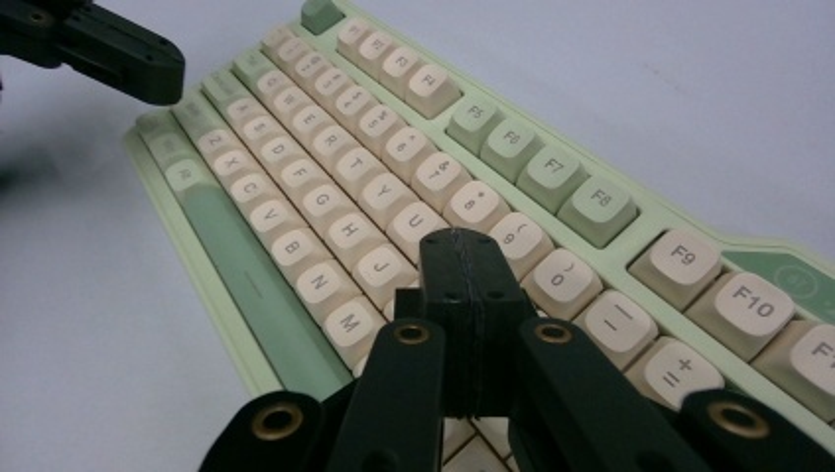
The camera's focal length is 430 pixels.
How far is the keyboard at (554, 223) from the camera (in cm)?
16.1
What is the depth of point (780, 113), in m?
0.186
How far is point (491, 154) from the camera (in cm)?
15.5
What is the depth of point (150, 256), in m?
0.199
